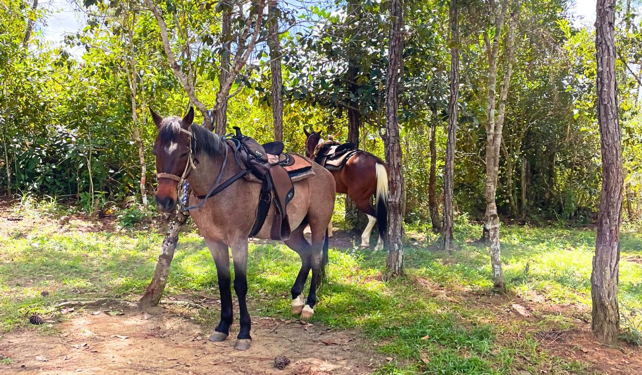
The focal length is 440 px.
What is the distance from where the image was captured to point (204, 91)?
10633 millimetres

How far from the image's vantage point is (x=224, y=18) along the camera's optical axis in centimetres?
582

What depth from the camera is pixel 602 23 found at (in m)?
3.35

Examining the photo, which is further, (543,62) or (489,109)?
(543,62)

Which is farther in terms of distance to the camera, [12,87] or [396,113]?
[12,87]

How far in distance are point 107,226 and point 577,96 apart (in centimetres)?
1023

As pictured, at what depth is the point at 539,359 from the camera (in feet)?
10.6

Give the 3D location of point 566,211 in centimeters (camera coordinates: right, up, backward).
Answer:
(550, -53, -992)

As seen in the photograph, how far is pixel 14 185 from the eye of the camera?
31.8 ft

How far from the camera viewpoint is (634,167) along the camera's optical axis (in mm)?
9414

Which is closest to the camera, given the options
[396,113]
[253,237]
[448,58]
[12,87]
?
[253,237]

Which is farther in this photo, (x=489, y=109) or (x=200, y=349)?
(x=489, y=109)

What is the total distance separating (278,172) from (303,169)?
0.50 m

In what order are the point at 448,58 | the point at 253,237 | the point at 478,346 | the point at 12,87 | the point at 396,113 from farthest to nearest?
the point at 12,87 → the point at 448,58 → the point at 396,113 → the point at 253,237 → the point at 478,346

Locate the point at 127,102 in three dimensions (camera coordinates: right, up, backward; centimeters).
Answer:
(-417, 184, -953)

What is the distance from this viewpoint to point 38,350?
3.20 m

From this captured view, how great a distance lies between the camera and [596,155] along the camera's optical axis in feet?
32.8

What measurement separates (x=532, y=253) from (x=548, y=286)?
199 cm

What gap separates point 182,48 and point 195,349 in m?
3.26

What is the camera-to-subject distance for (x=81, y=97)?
9531 millimetres

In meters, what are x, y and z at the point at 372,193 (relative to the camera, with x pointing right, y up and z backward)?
(0.92, -0.11, -7.84)

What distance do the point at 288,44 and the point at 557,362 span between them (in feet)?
15.3

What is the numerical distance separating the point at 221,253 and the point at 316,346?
1.11 meters
